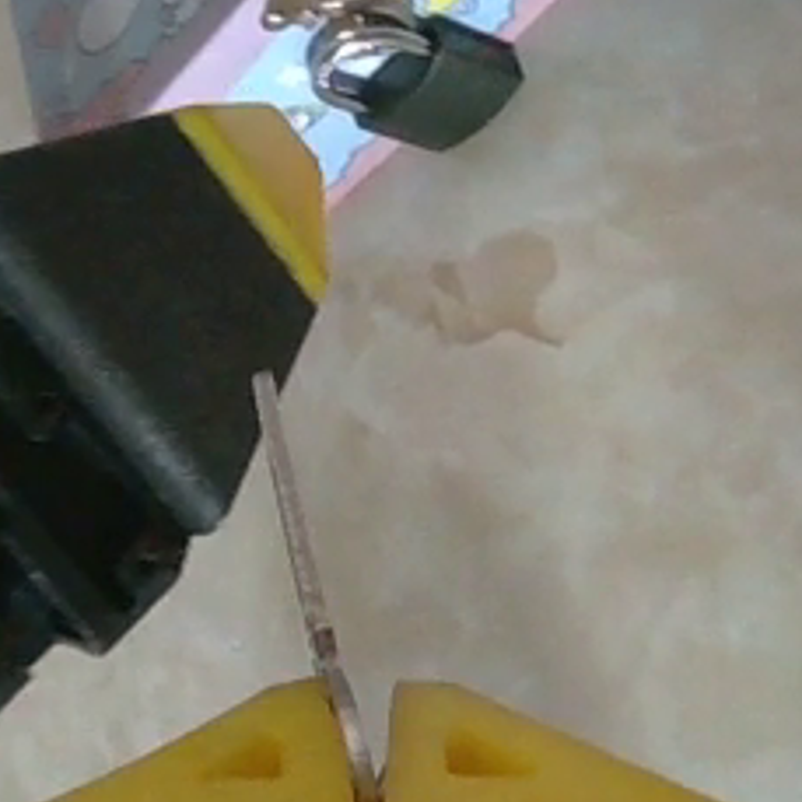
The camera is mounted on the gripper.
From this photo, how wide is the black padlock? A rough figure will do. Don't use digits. three centimetres
